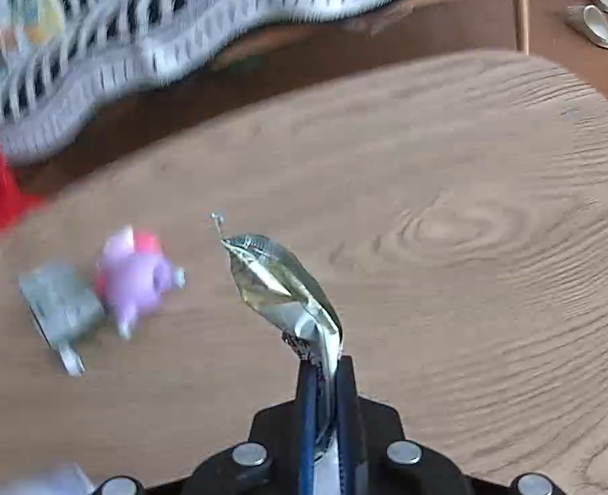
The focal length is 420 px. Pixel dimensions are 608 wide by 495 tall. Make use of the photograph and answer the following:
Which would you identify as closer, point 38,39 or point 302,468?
point 302,468

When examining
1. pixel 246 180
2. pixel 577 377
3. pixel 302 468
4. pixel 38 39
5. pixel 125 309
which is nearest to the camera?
pixel 302 468

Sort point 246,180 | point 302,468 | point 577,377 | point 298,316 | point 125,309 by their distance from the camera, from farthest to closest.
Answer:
point 246,180
point 125,309
point 577,377
point 298,316
point 302,468

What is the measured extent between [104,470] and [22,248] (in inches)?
12.22

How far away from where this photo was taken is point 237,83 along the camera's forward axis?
1.324m

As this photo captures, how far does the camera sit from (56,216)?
0.420 m

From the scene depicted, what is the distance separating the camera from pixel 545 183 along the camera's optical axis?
24.7cm

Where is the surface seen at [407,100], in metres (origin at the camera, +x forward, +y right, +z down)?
(0.335, 0.088, -0.127)

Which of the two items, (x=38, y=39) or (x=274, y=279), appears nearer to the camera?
(x=274, y=279)

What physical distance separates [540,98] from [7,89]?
1205 millimetres

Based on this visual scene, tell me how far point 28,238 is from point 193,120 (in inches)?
36.37

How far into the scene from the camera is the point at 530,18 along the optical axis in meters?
1.122

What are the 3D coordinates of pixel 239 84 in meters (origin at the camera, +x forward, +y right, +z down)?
(1.318, -0.220, -0.547)

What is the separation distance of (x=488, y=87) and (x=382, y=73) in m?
0.102

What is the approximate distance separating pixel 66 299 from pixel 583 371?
36.7 cm

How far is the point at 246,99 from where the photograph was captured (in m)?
1.248

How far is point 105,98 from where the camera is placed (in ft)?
2.857

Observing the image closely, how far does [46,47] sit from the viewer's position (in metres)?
0.917

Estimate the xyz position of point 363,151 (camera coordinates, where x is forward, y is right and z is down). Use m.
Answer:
(0.314, 0.046, -0.075)

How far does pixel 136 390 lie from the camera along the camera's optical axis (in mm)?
256

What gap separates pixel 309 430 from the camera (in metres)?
0.086

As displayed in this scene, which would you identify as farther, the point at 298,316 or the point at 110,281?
the point at 110,281

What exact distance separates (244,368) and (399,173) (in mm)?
171
